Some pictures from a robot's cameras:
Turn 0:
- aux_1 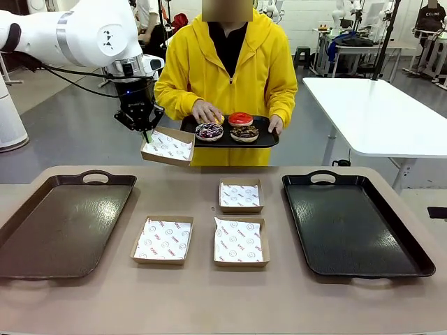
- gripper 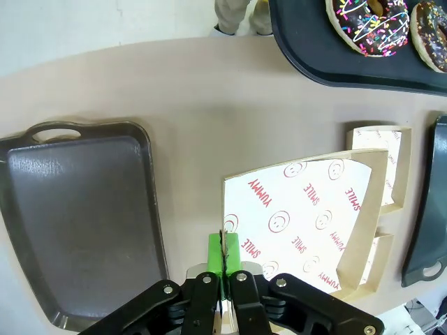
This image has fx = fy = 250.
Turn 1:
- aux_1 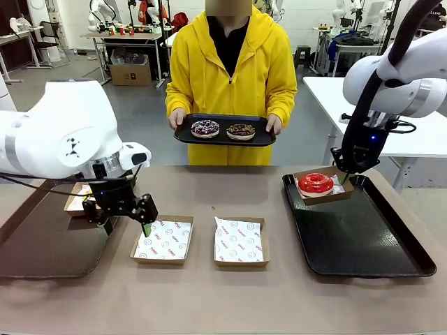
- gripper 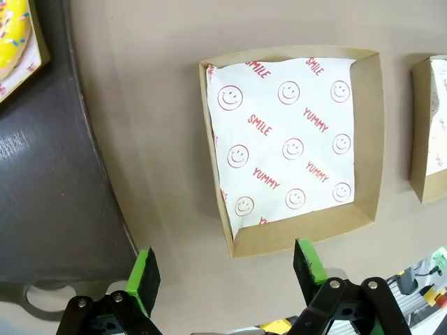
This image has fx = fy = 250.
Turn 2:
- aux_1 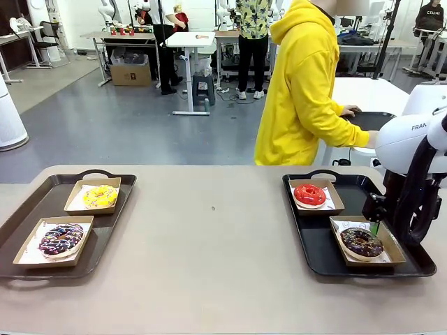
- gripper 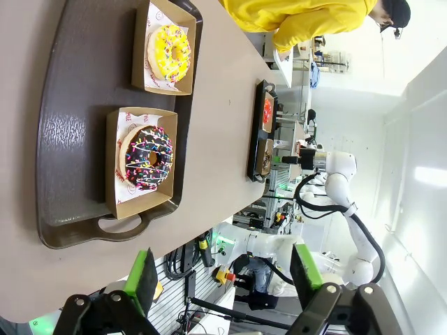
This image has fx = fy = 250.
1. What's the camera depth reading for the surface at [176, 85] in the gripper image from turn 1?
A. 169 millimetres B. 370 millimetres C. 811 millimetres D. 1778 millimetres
A.
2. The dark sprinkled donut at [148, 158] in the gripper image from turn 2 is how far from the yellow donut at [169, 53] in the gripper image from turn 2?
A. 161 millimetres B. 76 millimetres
A.
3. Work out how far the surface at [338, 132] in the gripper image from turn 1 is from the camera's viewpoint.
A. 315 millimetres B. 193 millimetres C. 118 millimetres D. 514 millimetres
B.
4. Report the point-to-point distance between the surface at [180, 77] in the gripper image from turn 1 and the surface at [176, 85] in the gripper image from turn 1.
6 millimetres
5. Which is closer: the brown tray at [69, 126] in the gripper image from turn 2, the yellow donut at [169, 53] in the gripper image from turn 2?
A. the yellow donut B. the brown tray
B.
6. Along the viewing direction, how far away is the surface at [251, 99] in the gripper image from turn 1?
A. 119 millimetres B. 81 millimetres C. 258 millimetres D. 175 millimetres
D.
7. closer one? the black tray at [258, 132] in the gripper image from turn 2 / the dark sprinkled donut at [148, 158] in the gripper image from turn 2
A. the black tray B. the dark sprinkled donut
B.
